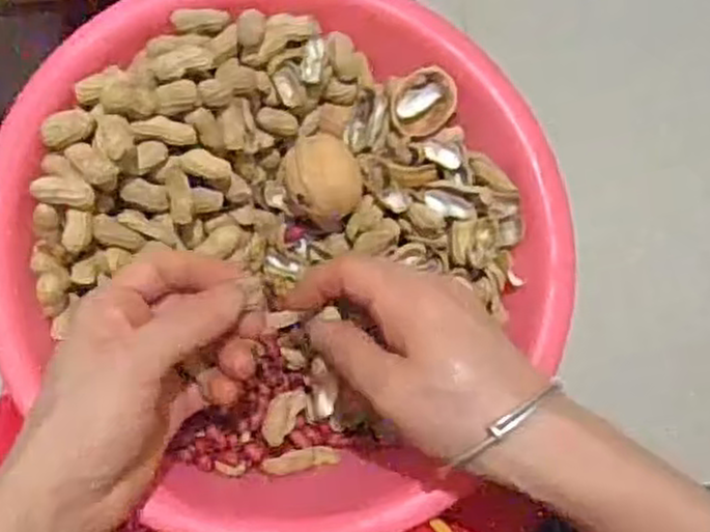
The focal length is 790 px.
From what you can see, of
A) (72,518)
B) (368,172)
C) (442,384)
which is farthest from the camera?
(368,172)

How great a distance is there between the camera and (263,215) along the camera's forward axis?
1.342 ft

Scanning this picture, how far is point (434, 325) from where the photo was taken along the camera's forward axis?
0.309 meters

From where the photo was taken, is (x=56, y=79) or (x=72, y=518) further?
(x=56, y=79)

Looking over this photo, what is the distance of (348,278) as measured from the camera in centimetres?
32.5

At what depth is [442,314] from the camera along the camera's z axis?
31.2 cm

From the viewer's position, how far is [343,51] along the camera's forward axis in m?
0.395

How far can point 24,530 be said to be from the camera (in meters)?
0.258

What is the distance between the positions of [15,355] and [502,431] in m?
0.206

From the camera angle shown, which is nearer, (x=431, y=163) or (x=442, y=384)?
(x=442, y=384)

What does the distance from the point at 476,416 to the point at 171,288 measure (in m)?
0.131

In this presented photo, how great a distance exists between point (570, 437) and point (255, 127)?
203 millimetres

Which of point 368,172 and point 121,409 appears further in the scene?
point 368,172

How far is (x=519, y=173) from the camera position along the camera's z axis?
15.49 inches

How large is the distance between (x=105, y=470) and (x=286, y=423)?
12.1cm

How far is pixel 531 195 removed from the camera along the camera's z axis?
391mm

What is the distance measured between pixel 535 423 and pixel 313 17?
222 millimetres

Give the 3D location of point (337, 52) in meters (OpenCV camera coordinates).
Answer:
(-0.009, -0.107, 0.395)

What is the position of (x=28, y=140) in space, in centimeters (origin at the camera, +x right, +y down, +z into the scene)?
(-14.8, -5.7, 34.6)

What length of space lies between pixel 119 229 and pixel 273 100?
9.9 cm

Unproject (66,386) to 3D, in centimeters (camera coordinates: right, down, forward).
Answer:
(-10.4, 4.3, 27.5)

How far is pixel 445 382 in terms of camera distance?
0.300 meters

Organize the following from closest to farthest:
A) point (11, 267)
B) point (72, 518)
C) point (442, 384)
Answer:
point (72, 518) → point (442, 384) → point (11, 267)
